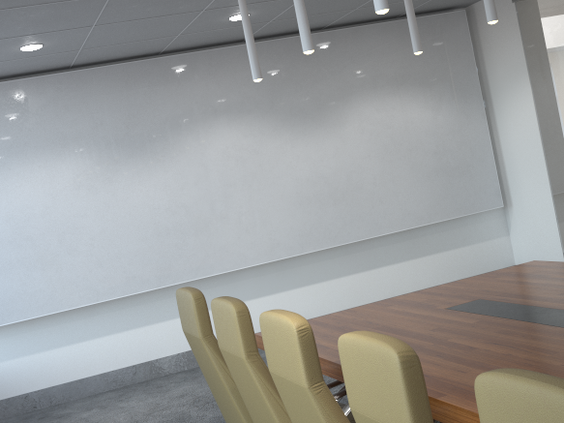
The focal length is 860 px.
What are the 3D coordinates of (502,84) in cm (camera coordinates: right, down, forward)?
(266, -153, 1050)

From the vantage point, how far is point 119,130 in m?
9.15

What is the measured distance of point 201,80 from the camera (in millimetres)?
9473

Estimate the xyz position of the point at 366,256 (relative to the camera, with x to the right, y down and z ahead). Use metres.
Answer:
(1.00, 0.53, 10.33)

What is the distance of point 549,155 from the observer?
9909 mm

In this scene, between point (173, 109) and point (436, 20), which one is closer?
point (173, 109)

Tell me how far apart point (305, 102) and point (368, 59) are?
96 cm

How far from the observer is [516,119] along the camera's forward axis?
1040 cm

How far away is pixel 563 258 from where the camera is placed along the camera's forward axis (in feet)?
33.2

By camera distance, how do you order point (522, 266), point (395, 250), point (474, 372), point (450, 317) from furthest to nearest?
1. point (395, 250)
2. point (522, 266)
3. point (450, 317)
4. point (474, 372)

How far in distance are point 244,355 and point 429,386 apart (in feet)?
2.73

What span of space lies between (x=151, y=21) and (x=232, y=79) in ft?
6.75

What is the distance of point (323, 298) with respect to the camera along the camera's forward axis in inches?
399

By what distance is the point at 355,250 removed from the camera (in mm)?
10281

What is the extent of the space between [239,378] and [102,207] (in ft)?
17.1

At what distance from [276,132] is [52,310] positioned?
3.15m

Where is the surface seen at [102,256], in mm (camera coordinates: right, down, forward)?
(-1917, 474, 9053)

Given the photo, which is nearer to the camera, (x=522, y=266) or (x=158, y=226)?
(x=522, y=266)

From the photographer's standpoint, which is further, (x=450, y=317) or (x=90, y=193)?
(x=90, y=193)

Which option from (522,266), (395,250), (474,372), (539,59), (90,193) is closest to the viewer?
(474,372)

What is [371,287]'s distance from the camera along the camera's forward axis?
1034 cm

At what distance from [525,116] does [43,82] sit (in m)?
5.53

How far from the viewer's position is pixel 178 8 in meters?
7.33
